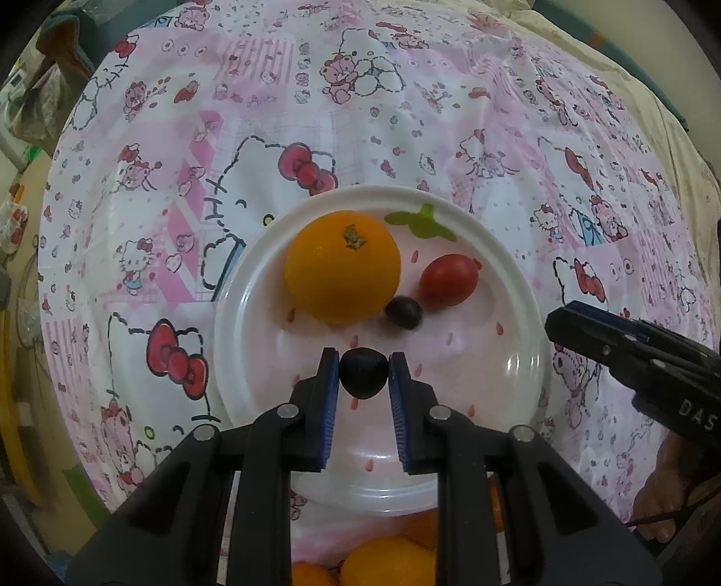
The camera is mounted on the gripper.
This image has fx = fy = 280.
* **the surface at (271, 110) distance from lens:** 7.9 in
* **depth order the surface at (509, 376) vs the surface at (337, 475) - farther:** The surface at (509, 376)
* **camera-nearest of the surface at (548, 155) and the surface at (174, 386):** The surface at (174, 386)
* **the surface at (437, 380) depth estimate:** 6.5 in
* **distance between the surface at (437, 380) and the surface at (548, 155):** 10.8 in
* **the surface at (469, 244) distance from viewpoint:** 7.2 in
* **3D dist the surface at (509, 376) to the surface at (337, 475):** 4.8 in
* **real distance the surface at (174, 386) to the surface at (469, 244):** 8.3 in
